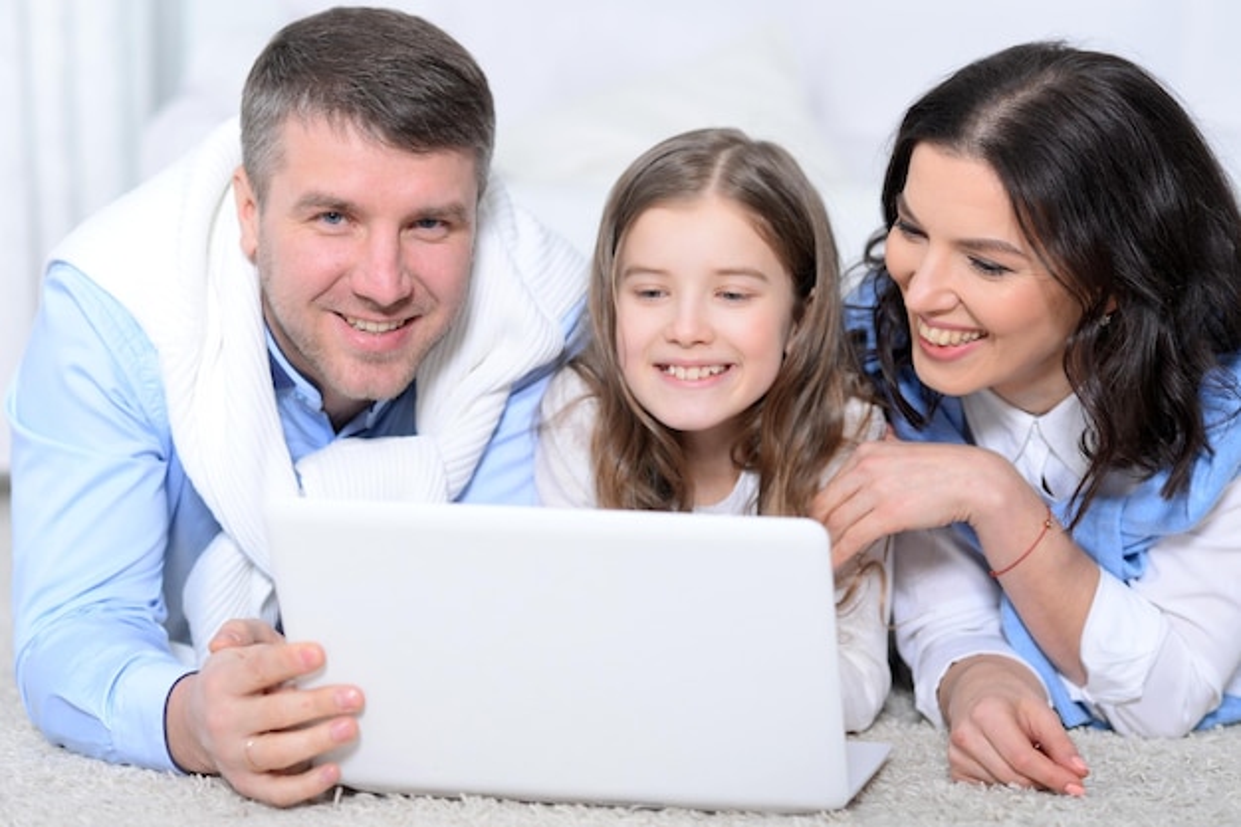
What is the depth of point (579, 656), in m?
1.589
